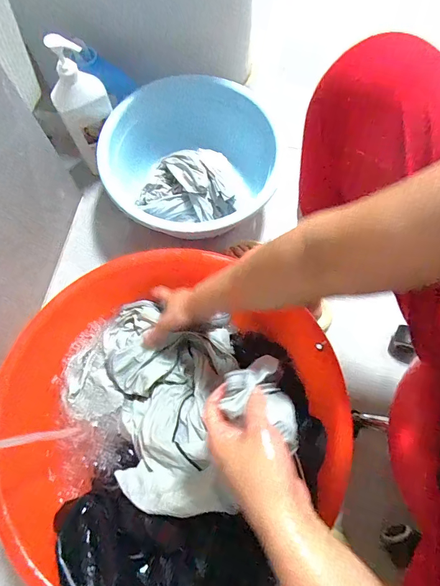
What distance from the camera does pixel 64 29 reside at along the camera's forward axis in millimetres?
718

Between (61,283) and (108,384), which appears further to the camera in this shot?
(61,283)

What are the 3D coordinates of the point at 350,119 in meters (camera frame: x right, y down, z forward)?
(0.127, -0.169, 0.341)

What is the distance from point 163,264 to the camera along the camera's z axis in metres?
0.589

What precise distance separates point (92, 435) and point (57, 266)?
14.09 inches

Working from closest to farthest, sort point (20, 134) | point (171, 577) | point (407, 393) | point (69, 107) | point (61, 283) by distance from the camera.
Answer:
1. point (171, 577)
2. point (407, 393)
3. point (20, 134)
4. point (69, 107)
5. point (61, 283)

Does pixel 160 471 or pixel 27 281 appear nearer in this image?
pixel 160 471

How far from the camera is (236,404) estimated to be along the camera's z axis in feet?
1.076

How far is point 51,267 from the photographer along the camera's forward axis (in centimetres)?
72.9

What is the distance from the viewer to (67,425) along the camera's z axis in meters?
0.580

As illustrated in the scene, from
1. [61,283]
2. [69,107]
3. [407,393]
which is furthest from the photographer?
[61,283]

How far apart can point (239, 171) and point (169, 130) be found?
0.179m

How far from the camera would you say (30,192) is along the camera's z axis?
2.041 feet

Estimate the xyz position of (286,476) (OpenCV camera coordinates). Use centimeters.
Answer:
(5.2, 14.3, 27.9)

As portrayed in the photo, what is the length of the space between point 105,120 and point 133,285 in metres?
0.336

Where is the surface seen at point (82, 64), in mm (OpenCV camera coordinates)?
(-264, -439, 669)

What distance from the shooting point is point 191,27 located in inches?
28.50

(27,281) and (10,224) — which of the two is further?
(27,281)

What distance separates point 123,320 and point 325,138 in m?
0.431

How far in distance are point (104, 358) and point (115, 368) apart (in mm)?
49

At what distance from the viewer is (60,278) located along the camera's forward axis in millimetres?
722

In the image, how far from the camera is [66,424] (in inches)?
22.90

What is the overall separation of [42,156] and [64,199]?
4.41 inches
